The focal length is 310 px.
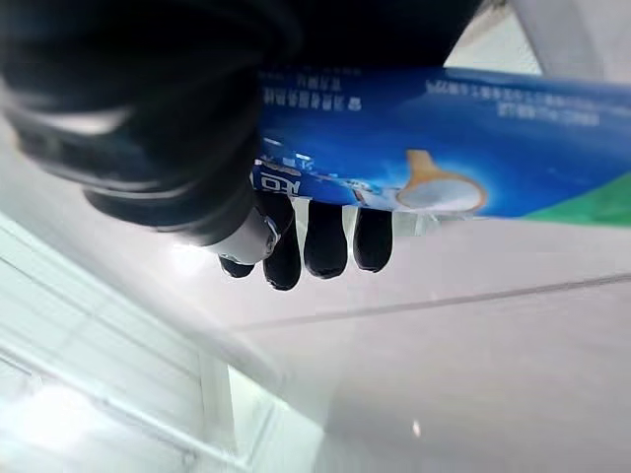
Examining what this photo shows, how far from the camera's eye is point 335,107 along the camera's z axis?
8.6 centimetres

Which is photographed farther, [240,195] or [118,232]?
[118,232]

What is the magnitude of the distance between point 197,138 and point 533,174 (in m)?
0.085

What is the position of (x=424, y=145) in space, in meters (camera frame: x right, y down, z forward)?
(0.034, -0.029, 0.084)

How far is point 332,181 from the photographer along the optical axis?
98mm

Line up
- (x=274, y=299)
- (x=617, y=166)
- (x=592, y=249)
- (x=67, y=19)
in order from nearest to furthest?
1. (x=67, y=19)
2. (x=617, y=166)
3. (x=592, y=249)
4. (x=274, y=299)

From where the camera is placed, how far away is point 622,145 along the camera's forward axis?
7.5 cm

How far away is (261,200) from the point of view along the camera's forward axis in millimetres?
108

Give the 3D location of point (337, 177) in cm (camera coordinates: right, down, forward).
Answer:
(1.2, -2.3, 9.7)

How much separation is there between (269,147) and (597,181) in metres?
0.088

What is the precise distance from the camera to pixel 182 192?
0.228 feet

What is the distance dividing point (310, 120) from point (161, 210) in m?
0.048

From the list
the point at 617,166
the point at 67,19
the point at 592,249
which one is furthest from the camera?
the point at 592,249

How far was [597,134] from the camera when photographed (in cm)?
7.5

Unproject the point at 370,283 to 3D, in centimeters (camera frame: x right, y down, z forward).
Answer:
(15.3, 6.8, 67.5)

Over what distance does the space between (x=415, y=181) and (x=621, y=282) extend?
612 millimetres

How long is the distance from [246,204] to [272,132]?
0.90 inches

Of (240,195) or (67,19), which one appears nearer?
(67,19)

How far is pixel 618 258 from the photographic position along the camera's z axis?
1.491 ft

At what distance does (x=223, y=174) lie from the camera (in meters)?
0.074

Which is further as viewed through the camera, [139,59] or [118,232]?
[118,232]

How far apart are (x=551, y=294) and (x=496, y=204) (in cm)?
60.6

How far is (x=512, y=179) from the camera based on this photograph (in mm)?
83
